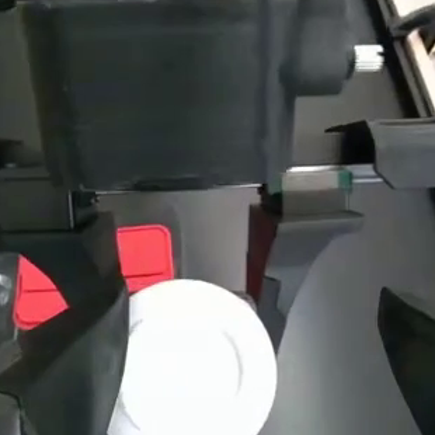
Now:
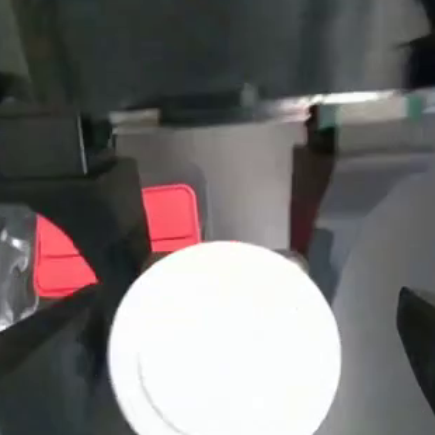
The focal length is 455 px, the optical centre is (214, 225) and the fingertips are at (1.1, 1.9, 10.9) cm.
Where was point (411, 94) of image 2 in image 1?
[341, 169]
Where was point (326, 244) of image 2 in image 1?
[274, 290]
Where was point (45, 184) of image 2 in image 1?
[37, 236]
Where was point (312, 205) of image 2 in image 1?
[262, 257]
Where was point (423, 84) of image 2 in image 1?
[348, 163]
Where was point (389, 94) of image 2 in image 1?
[323, 168]
